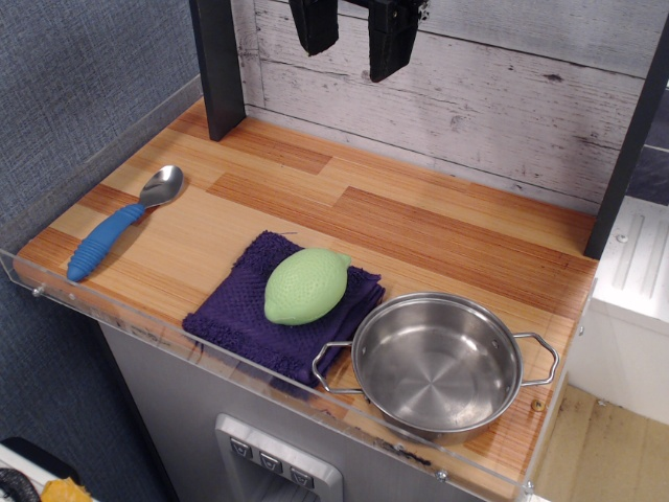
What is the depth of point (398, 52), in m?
0.37
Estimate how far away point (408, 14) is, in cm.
33.6
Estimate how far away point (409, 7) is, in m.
0.33
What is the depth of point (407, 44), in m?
0.37
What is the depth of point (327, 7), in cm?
39.6
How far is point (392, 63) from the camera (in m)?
0.37
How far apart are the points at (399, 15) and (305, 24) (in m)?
0.07
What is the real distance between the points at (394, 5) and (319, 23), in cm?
7.5
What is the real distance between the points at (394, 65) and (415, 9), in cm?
4.3
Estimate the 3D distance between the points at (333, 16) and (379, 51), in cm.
6.8
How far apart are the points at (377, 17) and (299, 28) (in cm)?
7.1
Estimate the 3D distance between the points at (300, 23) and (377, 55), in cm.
6.3
